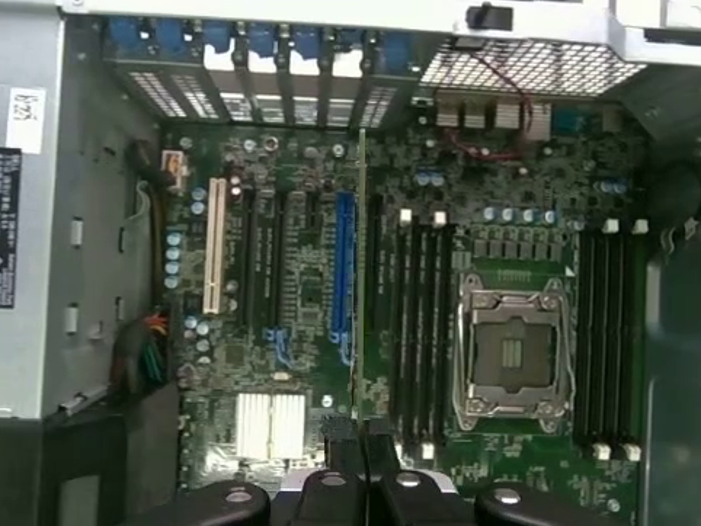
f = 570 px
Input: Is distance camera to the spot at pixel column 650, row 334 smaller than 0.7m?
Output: yes
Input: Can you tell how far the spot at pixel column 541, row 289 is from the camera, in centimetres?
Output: 38.6cm
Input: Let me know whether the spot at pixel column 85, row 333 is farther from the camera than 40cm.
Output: no
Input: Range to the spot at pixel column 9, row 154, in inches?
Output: 8.8in
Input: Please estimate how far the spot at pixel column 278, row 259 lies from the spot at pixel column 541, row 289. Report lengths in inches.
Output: 6.9in
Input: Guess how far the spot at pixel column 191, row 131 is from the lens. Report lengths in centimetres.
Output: 37.3cm
